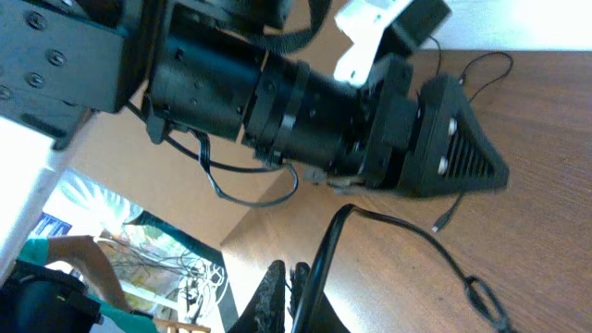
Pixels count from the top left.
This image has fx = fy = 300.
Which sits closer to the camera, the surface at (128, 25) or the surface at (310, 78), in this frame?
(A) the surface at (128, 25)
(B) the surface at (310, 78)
A
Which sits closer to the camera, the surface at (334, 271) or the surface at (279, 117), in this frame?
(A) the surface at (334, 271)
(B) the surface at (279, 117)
B
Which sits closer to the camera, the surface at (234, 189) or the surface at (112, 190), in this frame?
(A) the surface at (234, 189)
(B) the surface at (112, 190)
B
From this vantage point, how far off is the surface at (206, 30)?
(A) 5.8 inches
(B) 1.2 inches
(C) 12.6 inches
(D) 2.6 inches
A
